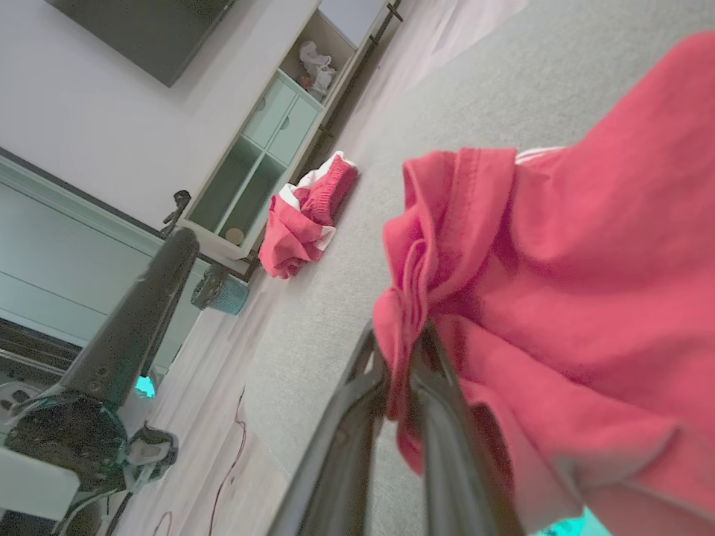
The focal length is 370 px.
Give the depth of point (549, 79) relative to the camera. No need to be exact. about 0.2 m
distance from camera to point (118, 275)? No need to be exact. about 2.4 m
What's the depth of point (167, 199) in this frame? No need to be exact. about 2.3 m
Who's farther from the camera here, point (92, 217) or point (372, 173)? point (92, 217)
